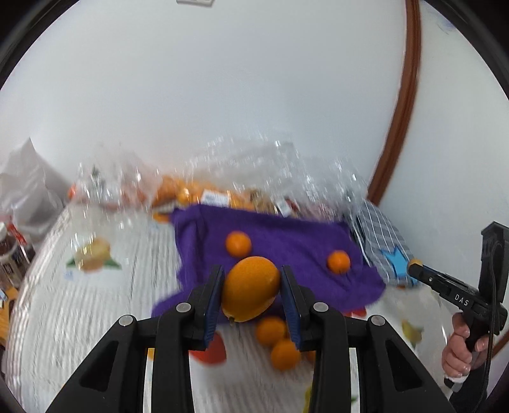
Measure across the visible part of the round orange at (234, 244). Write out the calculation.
Real size ~ 4.0 cm
Endpoints: (225, 244), (251, 244)
Size in pixels = 251 - 225 = 26 px
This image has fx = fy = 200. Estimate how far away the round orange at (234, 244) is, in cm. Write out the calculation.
Distance from the camera = focal length * real size / size in pixels = 200 * 4.0 / 26 = 30.8 cm
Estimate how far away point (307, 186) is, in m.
0.491
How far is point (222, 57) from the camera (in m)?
0.336
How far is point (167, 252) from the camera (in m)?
0.272
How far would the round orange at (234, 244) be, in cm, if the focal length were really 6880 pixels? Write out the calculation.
Distance from the camera = focal length * real size / size in pixels = 6880 * 4.0 / 26 = 1058.5 cm
